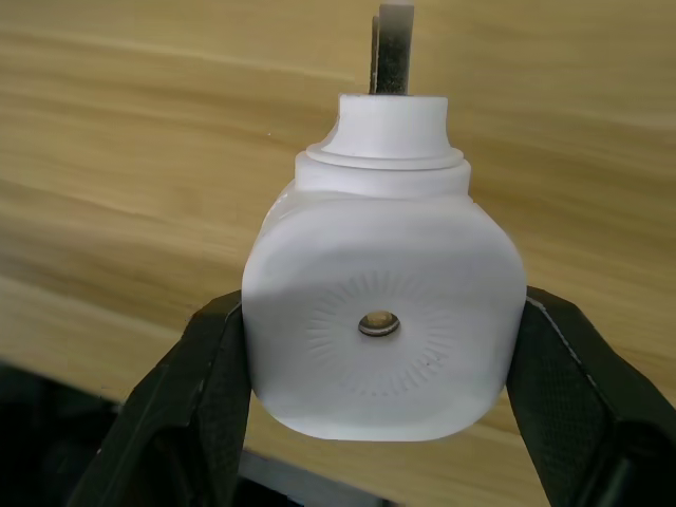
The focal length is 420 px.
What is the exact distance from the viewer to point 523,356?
83mm

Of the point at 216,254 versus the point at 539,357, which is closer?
the point at 539,357

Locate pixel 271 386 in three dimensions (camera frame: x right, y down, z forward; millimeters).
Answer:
(-14, 27, 86)

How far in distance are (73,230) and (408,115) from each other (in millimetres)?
231

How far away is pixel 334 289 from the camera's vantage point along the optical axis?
0.251ft

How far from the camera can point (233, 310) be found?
0.083m

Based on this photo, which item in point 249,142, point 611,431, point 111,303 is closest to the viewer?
point 611,431

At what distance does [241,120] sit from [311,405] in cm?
15.3

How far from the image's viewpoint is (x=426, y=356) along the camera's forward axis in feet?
0.273

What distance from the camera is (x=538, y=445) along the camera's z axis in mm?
75

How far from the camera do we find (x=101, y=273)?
0.762ft

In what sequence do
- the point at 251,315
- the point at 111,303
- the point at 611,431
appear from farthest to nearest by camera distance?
the point at 111,303 > the point at 251,315 > the point at 611,431

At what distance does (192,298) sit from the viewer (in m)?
0.220

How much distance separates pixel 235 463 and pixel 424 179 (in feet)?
0.202

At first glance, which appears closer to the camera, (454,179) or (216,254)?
(454,179)

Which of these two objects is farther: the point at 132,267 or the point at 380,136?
the point at 132,267

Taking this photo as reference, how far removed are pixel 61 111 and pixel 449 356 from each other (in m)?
0.243

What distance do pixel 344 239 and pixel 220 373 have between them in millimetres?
31

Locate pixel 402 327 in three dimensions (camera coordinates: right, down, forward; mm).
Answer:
(12, 14, 81)

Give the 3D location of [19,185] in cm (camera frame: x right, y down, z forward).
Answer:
(-18.7, -4.1, 23.6)

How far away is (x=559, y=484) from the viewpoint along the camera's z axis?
0.068m

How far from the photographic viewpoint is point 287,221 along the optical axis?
0.075 m
